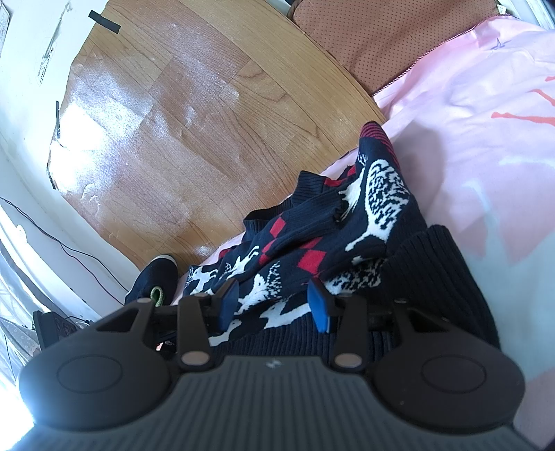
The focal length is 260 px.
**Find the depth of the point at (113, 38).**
46.0 centimetres.

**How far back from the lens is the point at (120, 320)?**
7.2 centimetres.

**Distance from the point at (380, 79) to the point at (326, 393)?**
59.6 centimetres.

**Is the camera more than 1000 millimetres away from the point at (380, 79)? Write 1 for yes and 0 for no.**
0

